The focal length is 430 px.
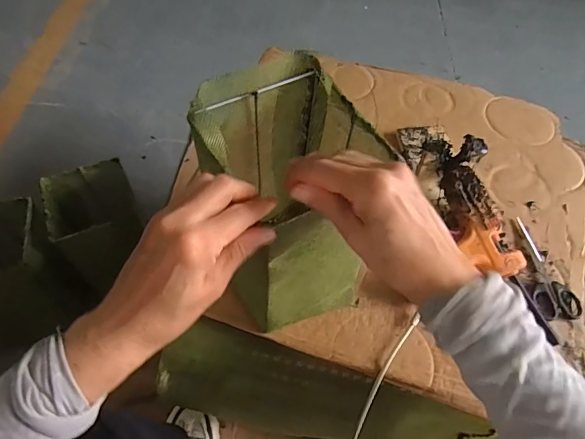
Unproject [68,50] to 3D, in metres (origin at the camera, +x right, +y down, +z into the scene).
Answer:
(-0.695, -0.524, 1.347)

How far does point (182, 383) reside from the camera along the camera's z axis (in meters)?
0.58

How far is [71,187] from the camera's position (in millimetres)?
785

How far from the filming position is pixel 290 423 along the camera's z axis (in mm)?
647

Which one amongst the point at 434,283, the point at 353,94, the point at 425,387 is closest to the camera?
the point at 434,283

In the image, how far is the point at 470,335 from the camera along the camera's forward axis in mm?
253

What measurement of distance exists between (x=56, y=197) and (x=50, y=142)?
36.6cm

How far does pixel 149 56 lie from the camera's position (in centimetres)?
136.2

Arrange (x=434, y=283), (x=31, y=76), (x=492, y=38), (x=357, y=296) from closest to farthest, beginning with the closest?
1. (x=434, y=283)
2. (x=357, y=296)
3. (x=31, y=76)
4. (x=492, y=38)

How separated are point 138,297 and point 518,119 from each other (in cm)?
72.1

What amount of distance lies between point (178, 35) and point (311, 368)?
1.22 metres

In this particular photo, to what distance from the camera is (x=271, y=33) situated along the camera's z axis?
1.51 meters

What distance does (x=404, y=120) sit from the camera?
0.76m

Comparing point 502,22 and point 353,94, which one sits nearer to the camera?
point 353,94

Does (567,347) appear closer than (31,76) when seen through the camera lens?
Yes

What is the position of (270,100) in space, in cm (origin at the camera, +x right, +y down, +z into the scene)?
(-2.2, -11.9, 43.3)

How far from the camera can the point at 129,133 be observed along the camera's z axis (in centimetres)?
116.5

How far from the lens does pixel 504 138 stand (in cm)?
73.0

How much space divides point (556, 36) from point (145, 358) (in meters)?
1.82

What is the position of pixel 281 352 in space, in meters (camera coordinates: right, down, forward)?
(-0.015, 0.190, 0.618)

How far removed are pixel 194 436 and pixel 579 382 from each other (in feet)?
2.02

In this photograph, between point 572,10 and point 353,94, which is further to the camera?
point 572,10

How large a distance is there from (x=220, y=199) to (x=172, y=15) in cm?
140.9
